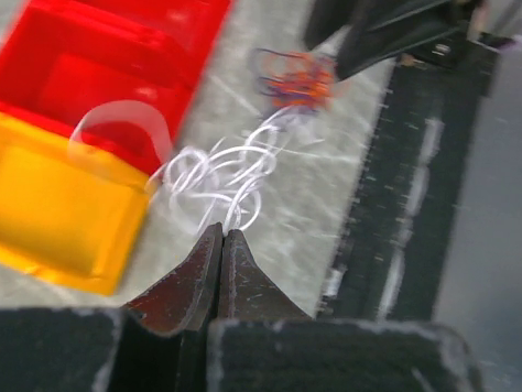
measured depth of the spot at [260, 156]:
0.48 m
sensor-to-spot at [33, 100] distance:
0.45 m
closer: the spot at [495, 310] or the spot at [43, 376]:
the spot at [43, 376]
